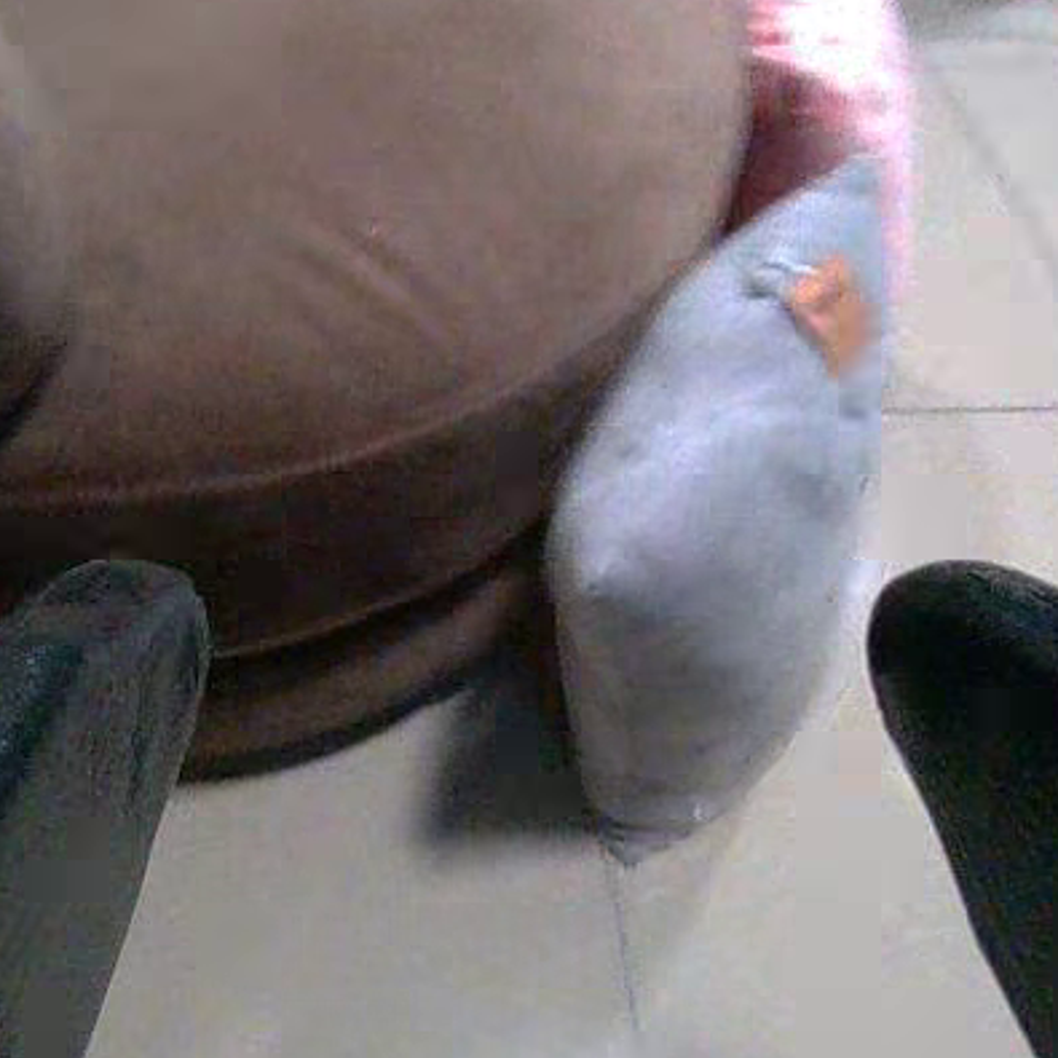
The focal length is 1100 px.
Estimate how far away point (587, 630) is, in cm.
47.1
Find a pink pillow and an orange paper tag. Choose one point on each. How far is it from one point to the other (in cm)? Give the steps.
Pink pillow: at (831, 68), depth ≈ 67.7 cm
Orange paper tag: at (823, 301), depth ≈ 50.9 cm
Difference in the image plane ≈ 18.7 cm
Depth difference = 67.7 - 50.9 = 16.8 cm
Distance = √(difference in the image plane² + depth difference²) = √(18.7² + 16.8²) = 25.1 cm
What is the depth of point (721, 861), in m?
0.739
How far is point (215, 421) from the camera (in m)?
0.481
